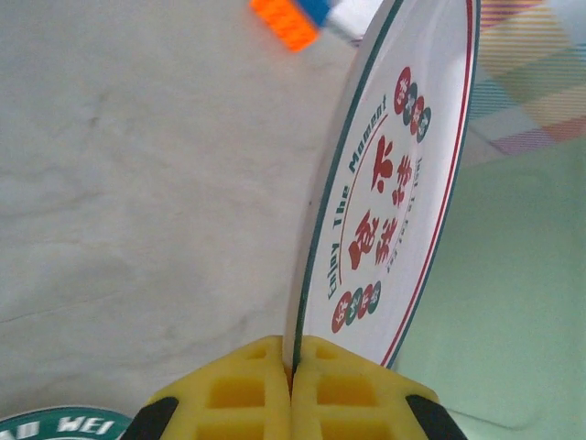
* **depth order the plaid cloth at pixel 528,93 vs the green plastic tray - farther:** plaid cloth
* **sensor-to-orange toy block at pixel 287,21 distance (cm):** 33.2
